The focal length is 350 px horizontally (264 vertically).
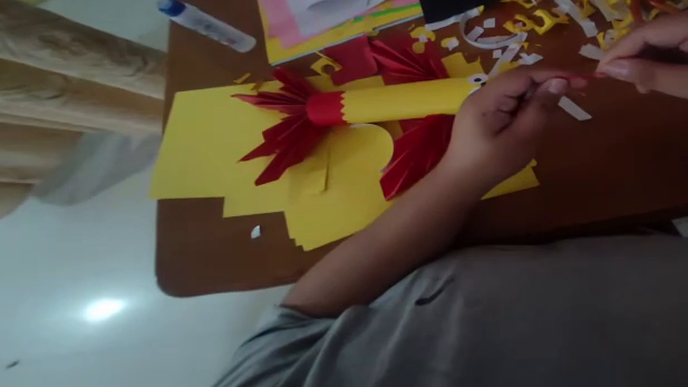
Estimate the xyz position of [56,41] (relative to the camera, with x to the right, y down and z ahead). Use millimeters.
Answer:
(-558, -411, 834)

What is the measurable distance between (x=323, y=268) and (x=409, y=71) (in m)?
0.283

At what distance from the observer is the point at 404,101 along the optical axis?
0.385m

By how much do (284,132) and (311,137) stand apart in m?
0.033

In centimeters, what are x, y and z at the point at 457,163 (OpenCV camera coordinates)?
(8.4, -2.6, 26.6)

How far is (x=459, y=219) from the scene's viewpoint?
0.311m

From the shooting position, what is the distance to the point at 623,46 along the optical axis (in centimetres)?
16.4

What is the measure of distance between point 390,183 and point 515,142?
0.194m

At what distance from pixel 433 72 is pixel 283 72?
0.699 ft

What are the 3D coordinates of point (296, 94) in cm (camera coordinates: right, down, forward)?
(-6.6, -16.8, 47.7)

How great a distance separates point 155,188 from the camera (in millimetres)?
621

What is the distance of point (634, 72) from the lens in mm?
166

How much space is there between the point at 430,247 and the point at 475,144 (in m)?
0.136

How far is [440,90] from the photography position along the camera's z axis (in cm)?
37.0

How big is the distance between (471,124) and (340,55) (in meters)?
0.313

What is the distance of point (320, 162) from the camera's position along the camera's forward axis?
48.0cm

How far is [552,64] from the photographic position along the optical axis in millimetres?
325

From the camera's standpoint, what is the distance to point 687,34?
133 millimetres
